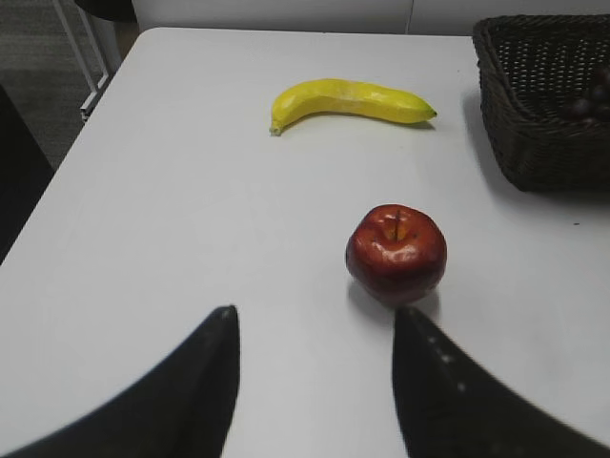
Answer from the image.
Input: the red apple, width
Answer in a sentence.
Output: The red apple is approximately 2.7 inches in width.
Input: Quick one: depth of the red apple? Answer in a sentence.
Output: Measured from the camera, the red apple is 12.6 inches away.
